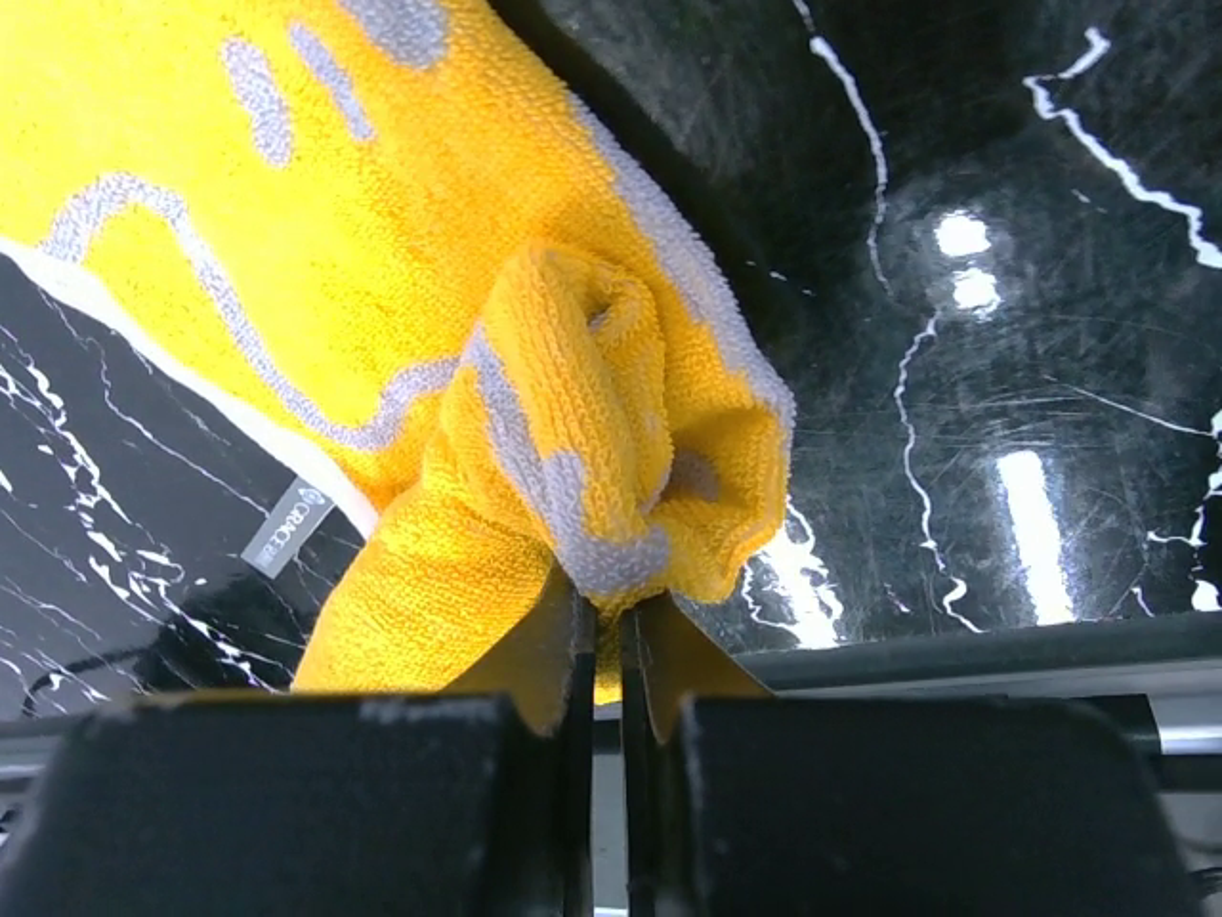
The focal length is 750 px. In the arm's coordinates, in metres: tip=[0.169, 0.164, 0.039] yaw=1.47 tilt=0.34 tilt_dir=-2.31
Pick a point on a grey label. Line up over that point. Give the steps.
Grey label: pixel (302, 507)
Where the gripper would land: (649, 468)
Offset right in the picture ~ -0.102 m
Offset up in the picture ~ -0.033 m
Picture right, in the arm's axes = (cos(yaw), sin(yaw)) = (cos(1.47), sin(1.47)) = (0.101, 0.995)
Picture up, in the arm's axes = (-sin(yaw), cos(yaw)) = (-0.995, 0.101)
Move = offset right * picture right + offset up * picture up = -0.102 * (0.101, 0.995) + (-0.033) * (-0.995, 0.101) = (0.023, -0.105) m
Goal = tip + move = (0.169, 0.164) + (0.023, -0.105) = (0.192, 0.059) m
Distance to move = sqrt(0.023**2 + (-0.105)**2) = 0.107 m
Lined up to begin with (within 0.02 m)? 0.107 >= 0.02, so no
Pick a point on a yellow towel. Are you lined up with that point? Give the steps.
Yellow towel: pixel (350, 205)
Where the gripper would land: (649, 468)
Offset right in the picture ~ -0.054 m
Offset up in the picture ~ 0.061 m
Picture right, in the arm's axes = (cos(yaw), sin(yaw)) = (cos(1.47), sin(1.47)) = (0.101, 0.995)
Picture up, in the arm's axes = (-sin(yaw), cos(yaw)) = (-0.995, 0.101)
Move = offset right * picture right + offset up * picture up = -0.054 * (0.101, 0.995) + 0.061 * (-0.995, 0.101) = (-0.066, -0.048) m
Goal = tip + move = (0.169, 0.164) + (-0.066, -0.048) = (0.103, 0.116) m
Distance to move = sqrt((-0.066)**2 + (-0.048)**2) = 0.082 m
Lined up (within 0.02 m)? 0.082 >= 0.02, so no
